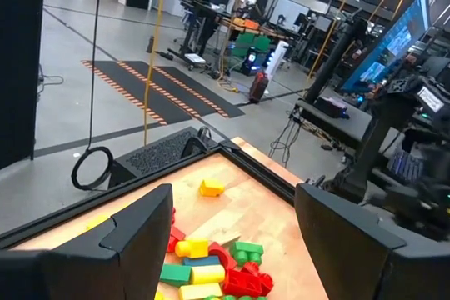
- The green block at <176, 272>: lateral and vertical shift needed to align the TCP? I need it in metres. Leave out the unit. Count right and down as positive.
= (-0.064, +0.295)
- Teleop check — nudging the hand 0.1 meters forward, would it still be short of the green block at <176, 272>? Answer yes or no.
= yes
- The gripper tips — how far from the red block at <217, 250>? I need it in metres. Leave out the unit.
= 0.447
